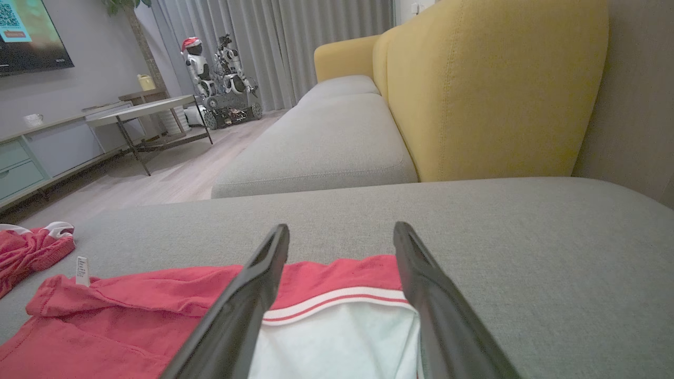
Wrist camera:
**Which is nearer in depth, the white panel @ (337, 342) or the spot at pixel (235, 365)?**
the spot at pixel (235, 365)

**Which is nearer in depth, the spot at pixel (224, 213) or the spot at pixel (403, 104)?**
the spot at pixel (224, 213)

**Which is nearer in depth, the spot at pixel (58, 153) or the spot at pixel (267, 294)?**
the spot at pixel (267, 294)

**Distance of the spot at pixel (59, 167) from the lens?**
around 1844 millimetres

